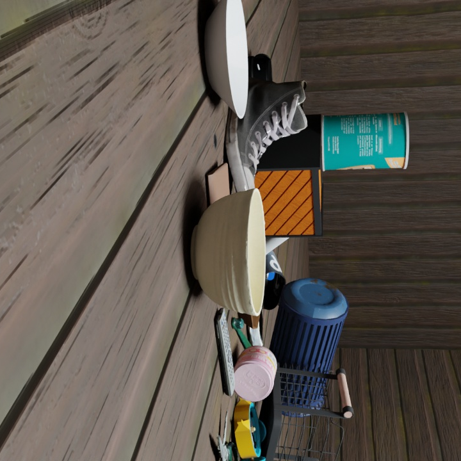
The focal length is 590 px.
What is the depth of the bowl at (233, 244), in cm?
69.7
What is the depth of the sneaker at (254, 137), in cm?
93.3
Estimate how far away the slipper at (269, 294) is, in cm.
118.0
